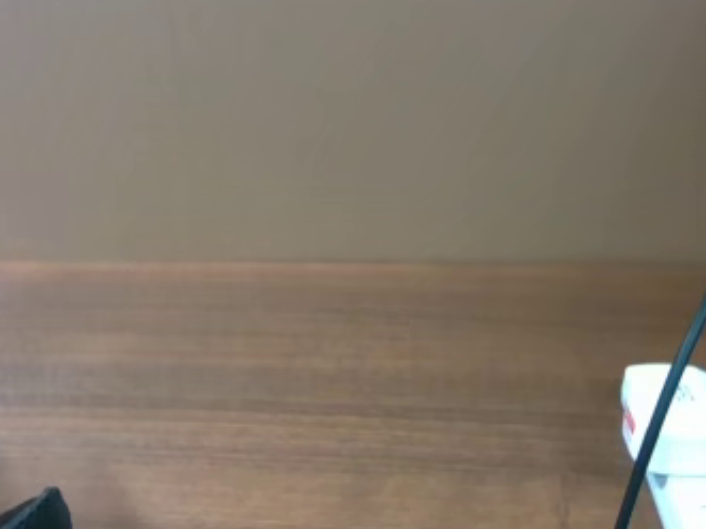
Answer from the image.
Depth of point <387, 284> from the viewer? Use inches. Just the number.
23.8

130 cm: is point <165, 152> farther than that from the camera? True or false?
false

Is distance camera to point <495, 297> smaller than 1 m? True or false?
true

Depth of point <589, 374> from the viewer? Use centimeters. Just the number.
45.6

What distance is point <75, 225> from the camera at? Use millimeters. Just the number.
676

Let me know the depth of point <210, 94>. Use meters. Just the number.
0.608

